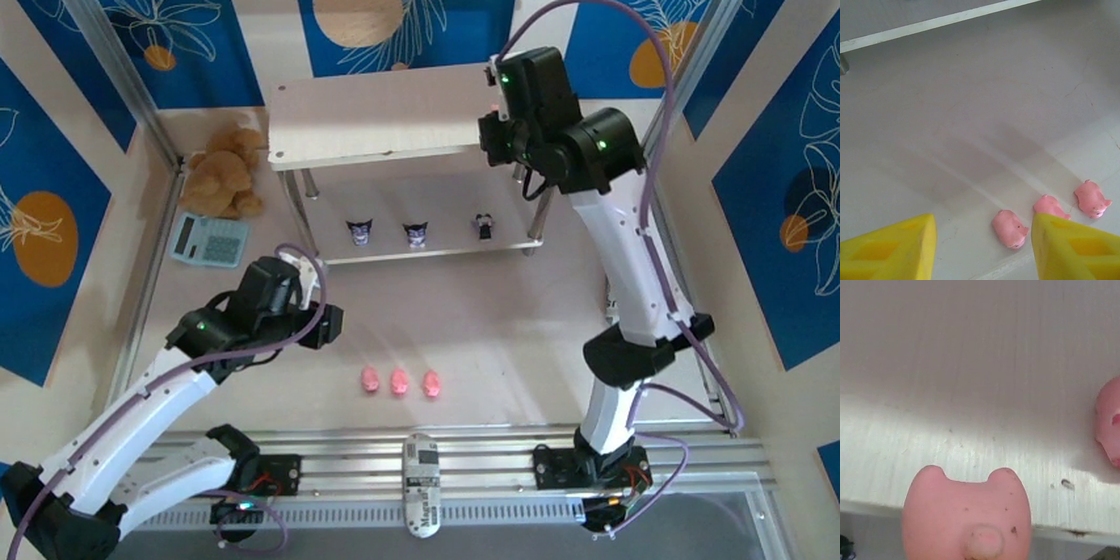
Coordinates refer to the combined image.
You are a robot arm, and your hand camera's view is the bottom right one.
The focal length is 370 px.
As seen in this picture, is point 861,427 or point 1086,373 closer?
point 861,427

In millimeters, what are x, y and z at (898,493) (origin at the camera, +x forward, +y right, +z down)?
(167, -37, 34)

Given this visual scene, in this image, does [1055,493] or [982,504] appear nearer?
[982,504]

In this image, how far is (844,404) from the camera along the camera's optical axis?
0.188 m

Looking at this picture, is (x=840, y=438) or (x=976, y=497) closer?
(x=976, y=497)

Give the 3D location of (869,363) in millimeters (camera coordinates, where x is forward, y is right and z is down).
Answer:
(204, -61, -31)

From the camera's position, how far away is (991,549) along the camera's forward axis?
6.2 cm

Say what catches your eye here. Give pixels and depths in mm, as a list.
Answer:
- pink pig (963, 546): 63 mm
- top board (896, 362): 207 mm

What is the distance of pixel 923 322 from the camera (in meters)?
0.225

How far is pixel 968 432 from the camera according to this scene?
7.42 inches

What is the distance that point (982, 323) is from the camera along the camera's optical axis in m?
0.230

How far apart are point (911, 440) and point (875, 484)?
0.092ft

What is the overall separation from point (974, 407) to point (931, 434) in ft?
0.090

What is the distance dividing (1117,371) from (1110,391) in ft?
0.134

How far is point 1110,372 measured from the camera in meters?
0.221

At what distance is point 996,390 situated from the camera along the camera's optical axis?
20.5cm

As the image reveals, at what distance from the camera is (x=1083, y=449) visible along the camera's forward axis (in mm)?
192
